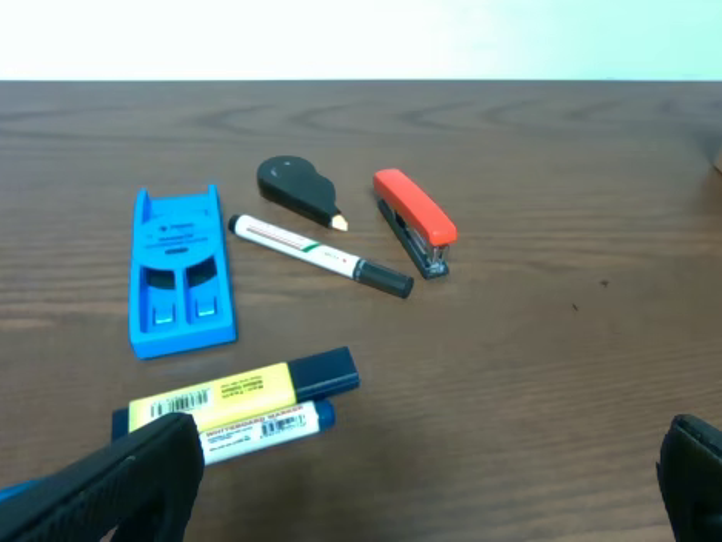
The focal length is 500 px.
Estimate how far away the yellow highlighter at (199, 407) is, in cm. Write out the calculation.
Actual size ~ 11.5 cm
Edge pixels: (113, 429), (354, 368)
Size in pixels = sqrt((354 - 113)**2 + (429 - 368)**2) = 249 px
Distance = focal length * actual size / size in pixels = 500 * 11.5 / 249 = 23.1 cm
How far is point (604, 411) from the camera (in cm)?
27.7
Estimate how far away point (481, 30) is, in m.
0.594
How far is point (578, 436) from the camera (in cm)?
26.5
